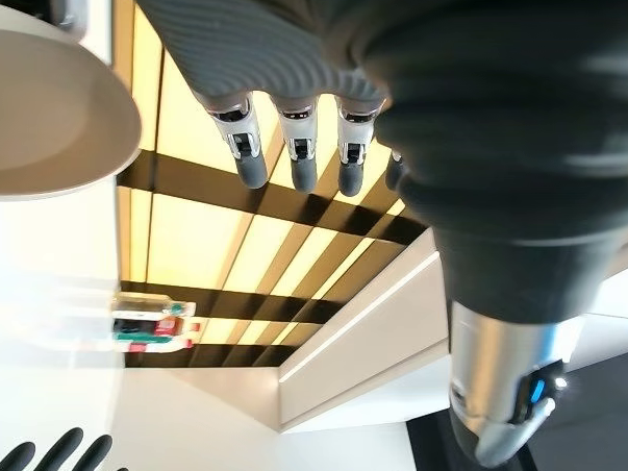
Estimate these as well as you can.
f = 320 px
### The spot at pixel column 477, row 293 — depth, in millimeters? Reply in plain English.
The spot at pixel column 477, row 293 is at a depth of 73 millimeters.

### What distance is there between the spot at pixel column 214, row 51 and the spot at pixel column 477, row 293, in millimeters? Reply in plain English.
As the crow flies, the spot at pixel column 214, row 51 to the spot at pixel column 477, row 293 is 91 millimeters.

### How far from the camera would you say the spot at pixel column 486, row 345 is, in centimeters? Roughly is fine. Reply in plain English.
The camera sees the spot at pixel column 486, row 345 at a depth of 8 centimeters.

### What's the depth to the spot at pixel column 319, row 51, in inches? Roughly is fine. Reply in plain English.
Looking through the camera, the spot at pixel column 319, row 51 is about 3 inches away.

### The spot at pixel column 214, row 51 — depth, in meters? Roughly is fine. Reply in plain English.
The distance from the camera to the spot at pixel column 214, row 51 is 0.09 meters.

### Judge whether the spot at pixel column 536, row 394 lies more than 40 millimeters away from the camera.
yes

